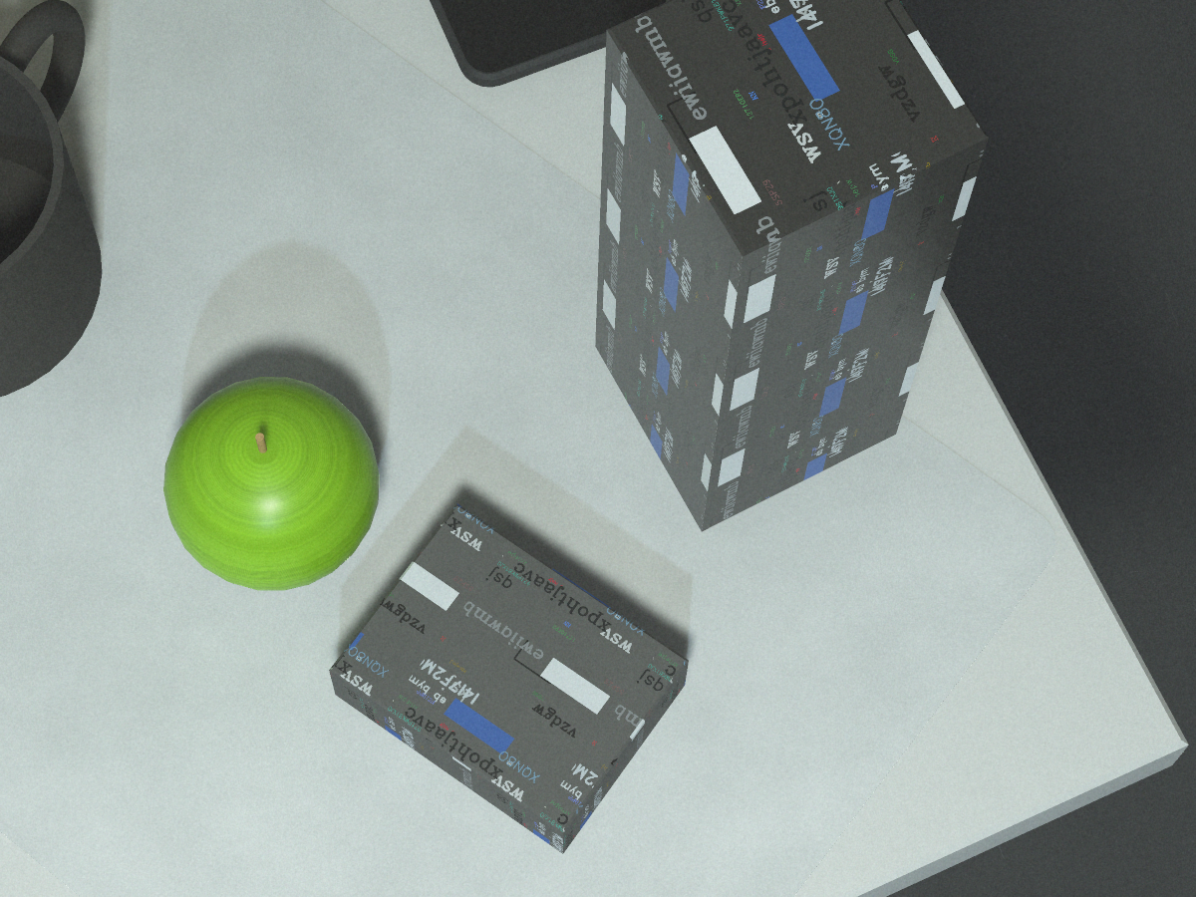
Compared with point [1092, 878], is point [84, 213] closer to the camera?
Yes

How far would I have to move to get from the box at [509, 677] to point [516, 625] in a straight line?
1.6 cm

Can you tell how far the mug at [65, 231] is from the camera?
87.3 cm

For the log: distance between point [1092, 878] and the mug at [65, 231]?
88.7 cm

